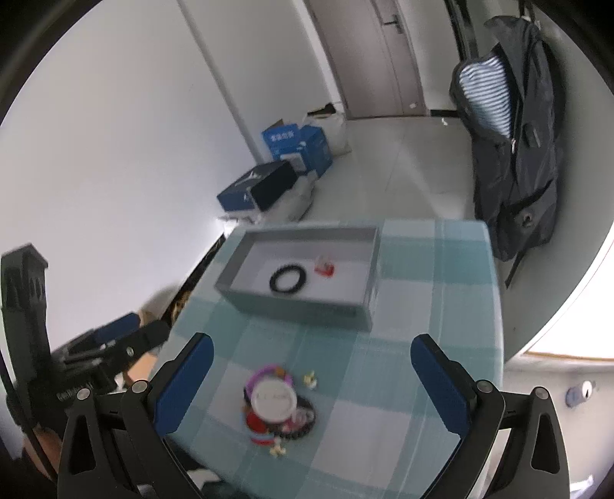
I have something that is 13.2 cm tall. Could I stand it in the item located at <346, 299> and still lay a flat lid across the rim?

no

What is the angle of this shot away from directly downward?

49 degrees

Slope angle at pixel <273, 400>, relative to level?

25 degrees

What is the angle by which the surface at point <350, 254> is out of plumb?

5 degrees

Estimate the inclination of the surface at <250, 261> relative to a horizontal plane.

84 degrees

